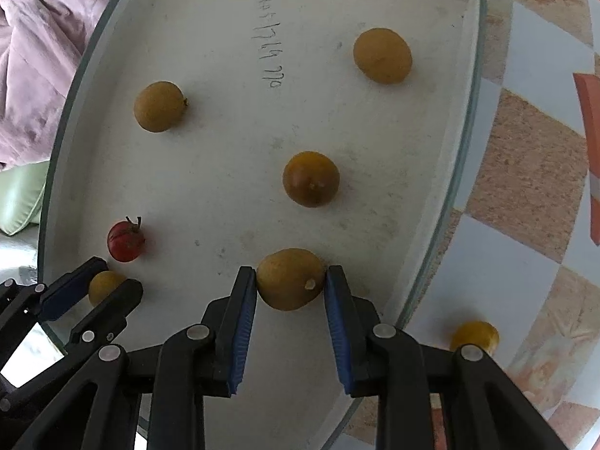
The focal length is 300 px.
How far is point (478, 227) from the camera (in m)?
0.11
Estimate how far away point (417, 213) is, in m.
0.12
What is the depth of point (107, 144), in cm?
16.7
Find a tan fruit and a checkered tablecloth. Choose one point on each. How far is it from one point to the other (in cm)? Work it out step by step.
Tan fruit: at (291, 278), depth ≈ 11.2 cm
Checkered tablecloth: at (537, 161), depth ≈ 10.3 cm
Difference in the image plane ≈ 12.7 cm
Depth difference = 11.2 − 10.3 = 0.9 cm
Distance = √(difference in the image plane² + depth difference²) = √(12.7² + 0.9²) = 12.7 cm
